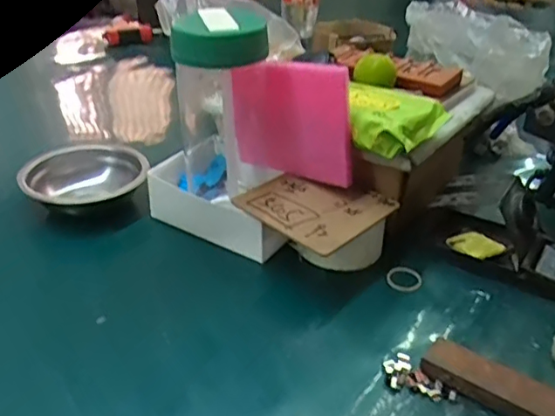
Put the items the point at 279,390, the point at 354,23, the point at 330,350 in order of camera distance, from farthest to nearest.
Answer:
the point at 354,23 → the point at 330,350 → the point at 279,390

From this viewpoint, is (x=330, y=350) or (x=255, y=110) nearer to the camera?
(x=330, y=350)

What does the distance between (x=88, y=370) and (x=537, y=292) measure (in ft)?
1.232

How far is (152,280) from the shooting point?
51.3cm

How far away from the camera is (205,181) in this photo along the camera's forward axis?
0.639m

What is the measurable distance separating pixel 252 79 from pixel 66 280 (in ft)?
0.813

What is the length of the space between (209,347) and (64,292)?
0.494ft

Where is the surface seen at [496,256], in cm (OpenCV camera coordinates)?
(20.7, 4.6, 54.8)

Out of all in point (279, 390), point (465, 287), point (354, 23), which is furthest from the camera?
point (354, 23)

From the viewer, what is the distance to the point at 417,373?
416 mm

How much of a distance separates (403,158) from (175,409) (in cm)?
28.2

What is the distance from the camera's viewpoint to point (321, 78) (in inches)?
19.76

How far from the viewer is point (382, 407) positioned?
39.6 cm

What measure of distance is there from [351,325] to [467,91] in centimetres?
37.3

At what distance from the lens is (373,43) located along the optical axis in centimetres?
124.2

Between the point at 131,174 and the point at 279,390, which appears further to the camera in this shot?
the point at 131,174

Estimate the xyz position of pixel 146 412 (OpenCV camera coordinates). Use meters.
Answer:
(-0.088, 0.136, 0.388)

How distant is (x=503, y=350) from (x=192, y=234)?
0.999 ft

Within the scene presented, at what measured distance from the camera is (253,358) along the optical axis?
1.412 feet

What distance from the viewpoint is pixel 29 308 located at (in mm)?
480

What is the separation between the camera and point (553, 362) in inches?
16.99

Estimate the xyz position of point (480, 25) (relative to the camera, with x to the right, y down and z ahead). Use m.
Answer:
(0.247, -0.221, 0.705)

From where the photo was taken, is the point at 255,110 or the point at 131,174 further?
the point at 131,174
